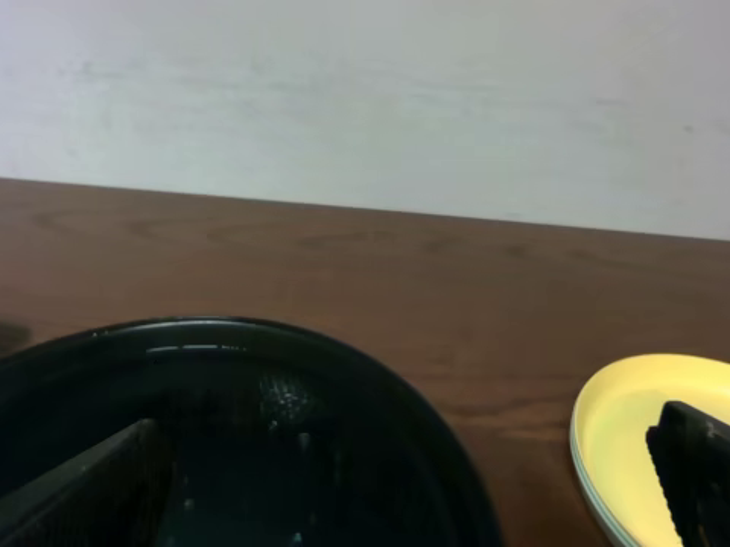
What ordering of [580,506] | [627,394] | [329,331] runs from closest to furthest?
[580,506]
[627,394]
[329,331]

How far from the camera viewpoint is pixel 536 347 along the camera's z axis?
393mm

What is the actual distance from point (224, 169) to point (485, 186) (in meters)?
0.320

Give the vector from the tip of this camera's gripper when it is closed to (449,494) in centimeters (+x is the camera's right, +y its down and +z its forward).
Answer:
(4.0, 8.5, 16.9)

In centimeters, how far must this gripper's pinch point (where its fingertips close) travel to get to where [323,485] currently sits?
20.1

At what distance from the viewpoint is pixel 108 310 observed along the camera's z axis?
421 millimetres

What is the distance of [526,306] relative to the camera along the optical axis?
1.458 ft

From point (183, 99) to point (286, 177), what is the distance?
0.471 feet

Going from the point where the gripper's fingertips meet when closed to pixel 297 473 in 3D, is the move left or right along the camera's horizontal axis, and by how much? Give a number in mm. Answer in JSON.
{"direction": "left", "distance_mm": 44}

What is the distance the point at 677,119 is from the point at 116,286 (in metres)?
0.602

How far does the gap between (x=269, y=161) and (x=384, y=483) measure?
431 millimetres

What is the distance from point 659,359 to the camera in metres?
0.337

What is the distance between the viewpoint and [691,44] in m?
0.487

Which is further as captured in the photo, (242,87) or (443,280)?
(242,87)

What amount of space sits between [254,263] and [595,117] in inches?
15.84

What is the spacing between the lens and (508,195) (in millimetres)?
588

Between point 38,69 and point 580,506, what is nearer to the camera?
point 580,506

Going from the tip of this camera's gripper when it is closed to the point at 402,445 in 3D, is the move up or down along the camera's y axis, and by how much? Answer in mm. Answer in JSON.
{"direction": "down", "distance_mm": 69}

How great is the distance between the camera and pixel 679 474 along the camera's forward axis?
0.275 feet

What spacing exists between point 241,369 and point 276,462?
0.264ft

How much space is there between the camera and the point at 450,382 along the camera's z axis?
14.00 inches

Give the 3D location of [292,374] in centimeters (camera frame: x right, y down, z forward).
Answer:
(-4.9, 6.9, 34.4)

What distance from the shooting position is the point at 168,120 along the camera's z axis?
23.41 inches

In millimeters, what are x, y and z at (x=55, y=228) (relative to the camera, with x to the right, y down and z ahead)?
(-331, -48, 548)

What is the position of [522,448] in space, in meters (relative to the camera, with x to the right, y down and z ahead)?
(0.099, 0.110, 0.304)

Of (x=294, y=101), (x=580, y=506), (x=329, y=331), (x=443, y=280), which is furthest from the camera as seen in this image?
(x=294, y=101)
